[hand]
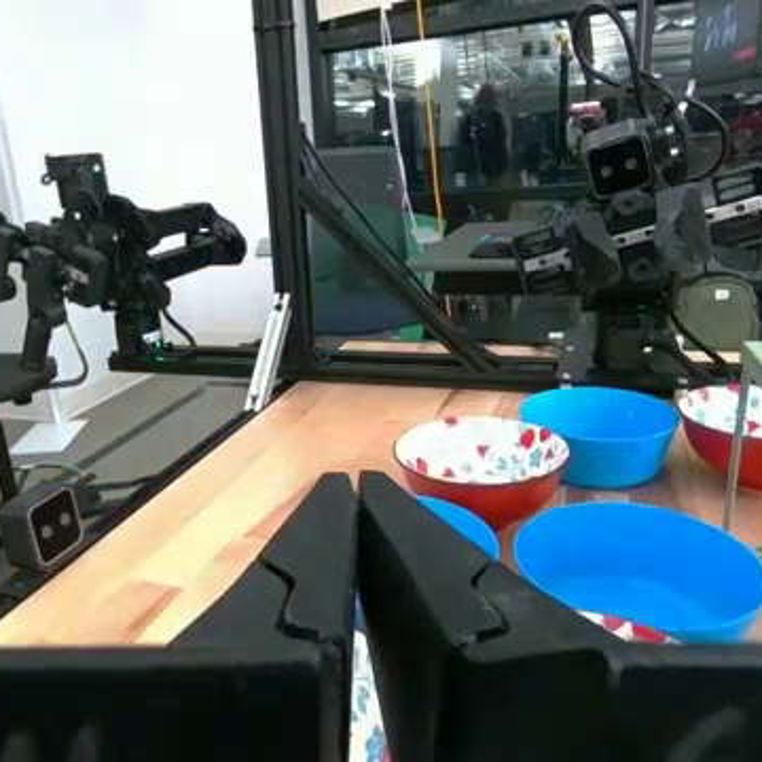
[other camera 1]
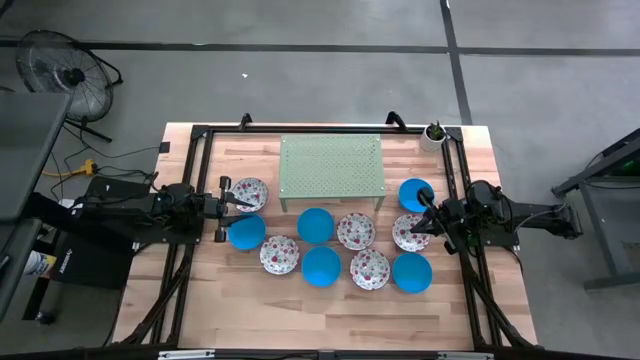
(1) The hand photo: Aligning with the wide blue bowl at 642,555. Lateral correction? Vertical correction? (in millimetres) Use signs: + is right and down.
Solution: 192, 176
